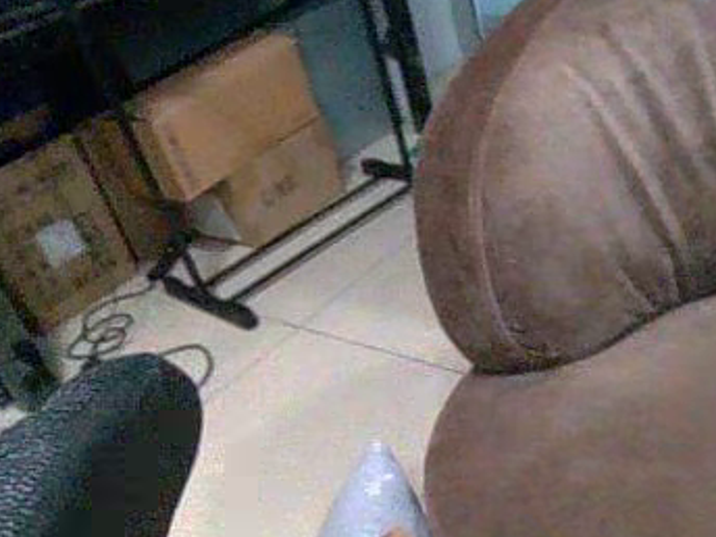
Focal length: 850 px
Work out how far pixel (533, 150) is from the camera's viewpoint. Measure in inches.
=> 29.6 in
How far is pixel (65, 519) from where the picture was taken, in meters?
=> 0.068 m
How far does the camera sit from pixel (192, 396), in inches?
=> 3.8 in
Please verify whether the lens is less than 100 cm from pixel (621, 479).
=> Yes
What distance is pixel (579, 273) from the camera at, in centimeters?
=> 77.6 cm
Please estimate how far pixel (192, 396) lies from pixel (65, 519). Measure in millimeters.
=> 29 mm
